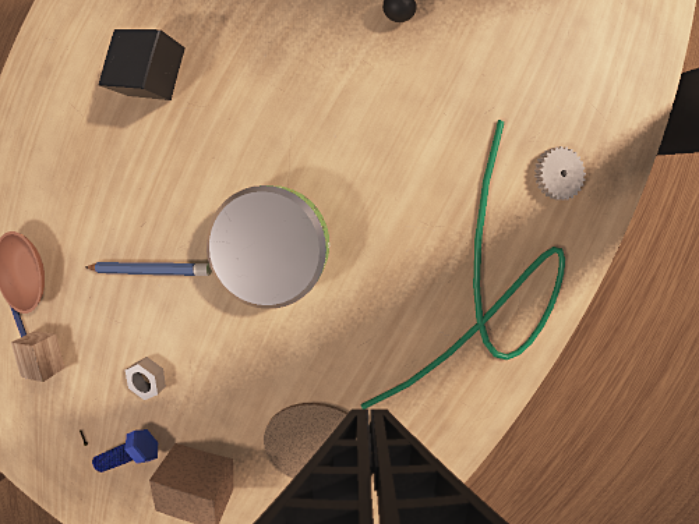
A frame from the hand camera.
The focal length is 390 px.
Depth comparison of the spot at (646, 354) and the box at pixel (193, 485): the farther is the spot at (646, 354).
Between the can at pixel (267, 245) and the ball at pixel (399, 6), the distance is 0.19 m.
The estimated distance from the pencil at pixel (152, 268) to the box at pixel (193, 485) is 0.19 m.
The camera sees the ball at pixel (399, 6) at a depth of 0.23 m.
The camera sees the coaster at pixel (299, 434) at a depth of 0.31 m.
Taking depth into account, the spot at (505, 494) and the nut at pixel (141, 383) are 1.22 m apart.
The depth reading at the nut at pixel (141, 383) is 0.31 m.
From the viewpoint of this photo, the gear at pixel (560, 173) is 0.26 m away.
